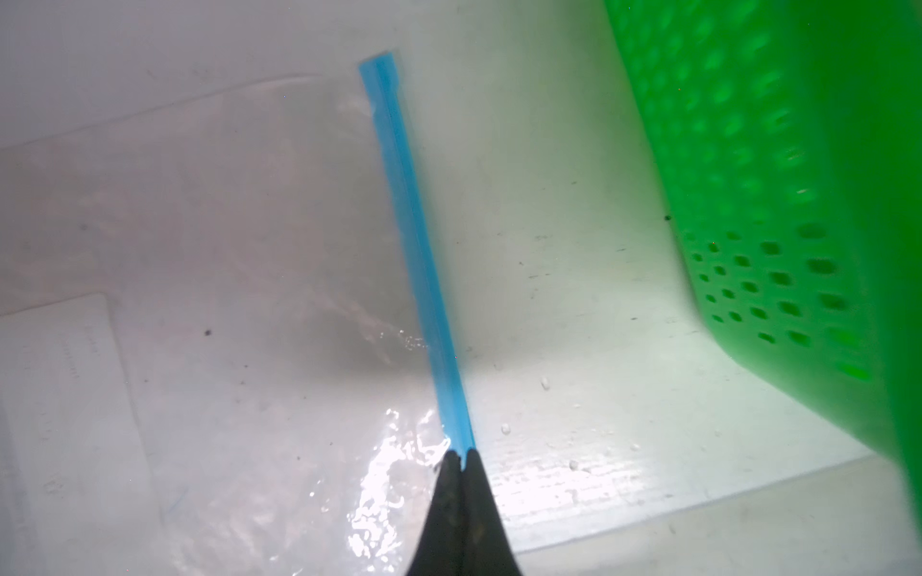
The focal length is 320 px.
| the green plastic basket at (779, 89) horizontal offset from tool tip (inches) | 2.6 to the right |
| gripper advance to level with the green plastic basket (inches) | 0.5 |
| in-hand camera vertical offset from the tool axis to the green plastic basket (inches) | 3.6 up |
